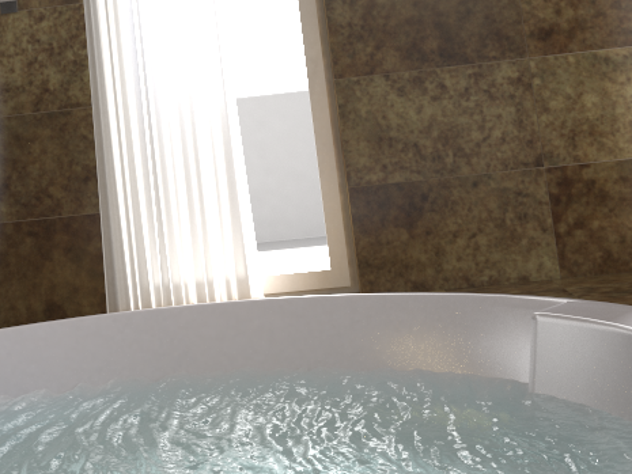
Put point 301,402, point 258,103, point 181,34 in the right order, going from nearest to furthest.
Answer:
point 301,402, point 181,34, point 258,103

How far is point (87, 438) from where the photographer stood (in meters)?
2.09

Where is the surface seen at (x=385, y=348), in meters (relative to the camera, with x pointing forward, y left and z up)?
(2.48, -0.13, -0.21)

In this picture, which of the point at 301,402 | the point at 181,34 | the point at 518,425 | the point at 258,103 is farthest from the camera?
the point at 258,103

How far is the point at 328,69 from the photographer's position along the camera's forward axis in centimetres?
405

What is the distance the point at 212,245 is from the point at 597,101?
52.8 inches

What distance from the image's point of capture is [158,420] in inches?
85.0

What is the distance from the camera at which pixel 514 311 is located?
234cm

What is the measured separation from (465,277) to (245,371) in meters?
1.60

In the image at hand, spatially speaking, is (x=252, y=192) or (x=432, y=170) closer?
(x=432, y=170)

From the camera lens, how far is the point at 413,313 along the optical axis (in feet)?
8.16

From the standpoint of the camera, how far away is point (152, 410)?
7.31 ft

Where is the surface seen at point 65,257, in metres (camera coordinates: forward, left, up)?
(3.98, 0.84, -0.07)

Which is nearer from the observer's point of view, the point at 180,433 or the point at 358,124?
the point at 180,433

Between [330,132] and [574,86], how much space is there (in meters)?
0.81

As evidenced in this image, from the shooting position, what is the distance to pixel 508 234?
3.99 m

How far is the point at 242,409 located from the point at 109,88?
1981 mm

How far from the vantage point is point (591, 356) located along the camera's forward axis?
6.75 feet

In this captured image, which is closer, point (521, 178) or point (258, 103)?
point (521, 178)

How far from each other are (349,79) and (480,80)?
1.39 feet

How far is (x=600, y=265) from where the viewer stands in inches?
157

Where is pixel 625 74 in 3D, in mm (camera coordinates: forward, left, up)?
(3941, -1003, 535)

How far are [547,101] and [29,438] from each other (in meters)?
2.35
